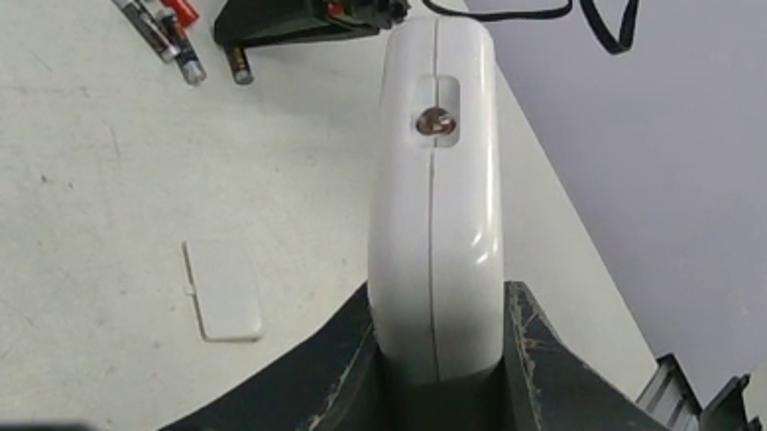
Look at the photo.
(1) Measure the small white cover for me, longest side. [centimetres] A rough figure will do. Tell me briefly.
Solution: It's 5cm long.
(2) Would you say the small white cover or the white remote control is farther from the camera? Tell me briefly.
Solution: The small white cover is more distant.
